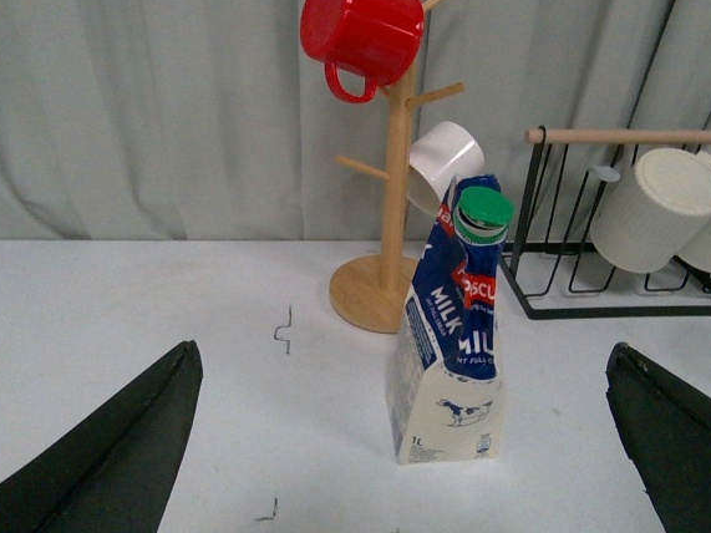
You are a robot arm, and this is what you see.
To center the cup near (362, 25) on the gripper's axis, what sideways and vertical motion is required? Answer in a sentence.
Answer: To center the cup near (362, 25) on the tool axis, the gripper moves 0.1 centimetres to the right and 2.7 centimetres up.
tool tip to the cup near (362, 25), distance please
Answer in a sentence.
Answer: Measured from the fingertips, the cup near (362, 25) is 29.6 centimetres away.
